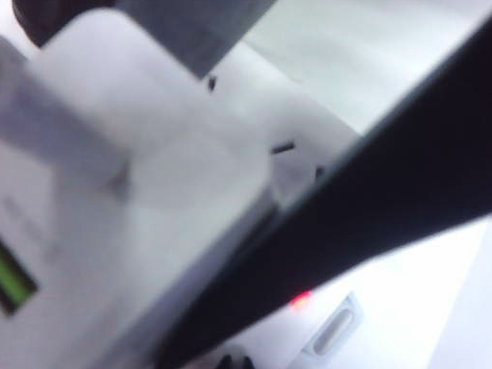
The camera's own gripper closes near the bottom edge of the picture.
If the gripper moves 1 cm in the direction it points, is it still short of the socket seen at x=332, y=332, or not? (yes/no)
yes
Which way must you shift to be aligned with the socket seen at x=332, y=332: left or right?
right
